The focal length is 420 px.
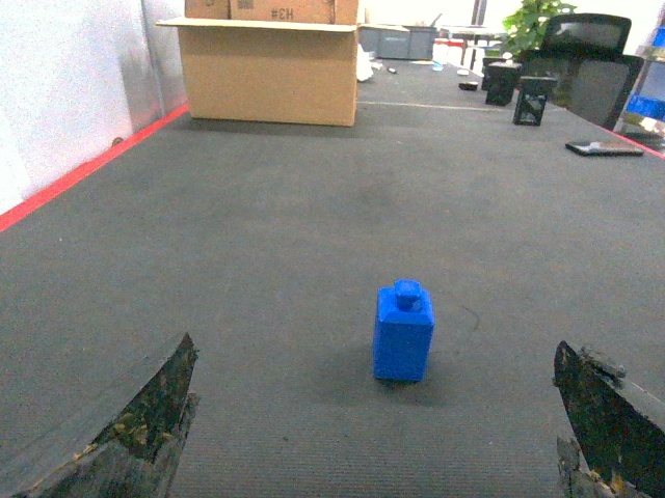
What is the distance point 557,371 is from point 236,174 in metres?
0.770

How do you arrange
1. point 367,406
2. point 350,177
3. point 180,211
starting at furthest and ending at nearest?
point 350,177
point 180,211
point 367,406

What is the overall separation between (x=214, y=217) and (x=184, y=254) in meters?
0.115

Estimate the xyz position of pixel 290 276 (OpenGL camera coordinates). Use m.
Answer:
(-0.062, -0.021, -0.514)

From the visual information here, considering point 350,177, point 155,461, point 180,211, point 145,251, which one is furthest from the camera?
point 350,177

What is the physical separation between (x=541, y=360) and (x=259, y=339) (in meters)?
0.275

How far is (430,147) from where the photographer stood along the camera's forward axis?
1.013 m

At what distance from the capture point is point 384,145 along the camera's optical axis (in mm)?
1013

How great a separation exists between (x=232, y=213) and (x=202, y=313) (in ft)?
0.821

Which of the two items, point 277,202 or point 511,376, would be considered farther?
point 277,202

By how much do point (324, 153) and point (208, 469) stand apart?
75.4 cm

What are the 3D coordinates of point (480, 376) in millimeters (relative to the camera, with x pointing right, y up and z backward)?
(127, -107, -383)

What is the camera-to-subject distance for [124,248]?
0.558 metres

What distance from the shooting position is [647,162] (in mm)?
997

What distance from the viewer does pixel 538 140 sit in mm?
1116

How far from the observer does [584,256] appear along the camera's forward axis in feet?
1.914

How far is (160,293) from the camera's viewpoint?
0.475m

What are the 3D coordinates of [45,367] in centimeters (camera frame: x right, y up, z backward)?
(-26.6, -9.8, -37.6)

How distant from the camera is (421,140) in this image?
3.496 ft

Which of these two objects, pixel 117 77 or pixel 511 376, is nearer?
pixel 511 376

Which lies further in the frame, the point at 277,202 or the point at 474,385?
the point at 277,202

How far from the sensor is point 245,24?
37.43 inches

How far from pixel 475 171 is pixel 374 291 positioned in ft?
1.651
